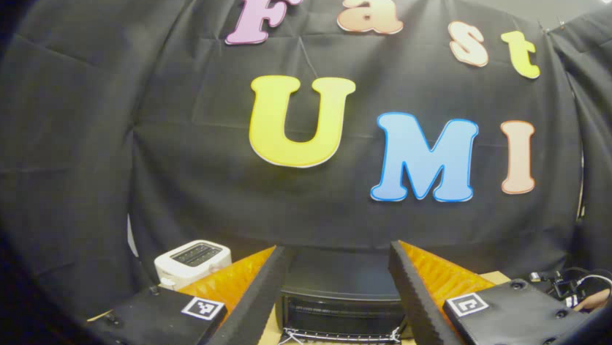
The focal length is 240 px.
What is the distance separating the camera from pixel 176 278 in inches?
17.02

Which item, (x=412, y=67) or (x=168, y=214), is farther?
(x=168, y=214)

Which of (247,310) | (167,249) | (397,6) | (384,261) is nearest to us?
(247,310)

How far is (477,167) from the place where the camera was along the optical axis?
635mm

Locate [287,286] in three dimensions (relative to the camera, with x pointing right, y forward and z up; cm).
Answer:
(-4.3, 42.6, -26.6)

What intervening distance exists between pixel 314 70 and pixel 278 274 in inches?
29.25

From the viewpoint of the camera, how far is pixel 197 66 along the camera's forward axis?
0.768 m

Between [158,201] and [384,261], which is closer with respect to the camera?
[384,261]

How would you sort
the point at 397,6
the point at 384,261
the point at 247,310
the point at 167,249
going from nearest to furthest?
the point at 247,310, the point at 384,261, the point at 397,6, the point at 167,249

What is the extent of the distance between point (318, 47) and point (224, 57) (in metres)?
0.368

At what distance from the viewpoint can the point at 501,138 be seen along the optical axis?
61.8cm

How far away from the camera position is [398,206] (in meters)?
0.685

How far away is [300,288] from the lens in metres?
0.426

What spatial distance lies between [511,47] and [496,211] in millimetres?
806

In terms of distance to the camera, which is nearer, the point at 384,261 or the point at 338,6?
the point at 384,261

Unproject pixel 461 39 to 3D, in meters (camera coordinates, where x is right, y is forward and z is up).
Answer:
(0.598, 0.619, 0.569)

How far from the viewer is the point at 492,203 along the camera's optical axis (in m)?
0.629

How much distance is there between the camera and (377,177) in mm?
698

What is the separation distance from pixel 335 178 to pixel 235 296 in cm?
63.3

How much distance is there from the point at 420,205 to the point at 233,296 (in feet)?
2.304

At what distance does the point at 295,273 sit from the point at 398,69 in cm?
75.2

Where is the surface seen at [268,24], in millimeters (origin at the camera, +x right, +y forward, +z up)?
(-167, 742, 648)

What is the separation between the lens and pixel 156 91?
2.511 ft
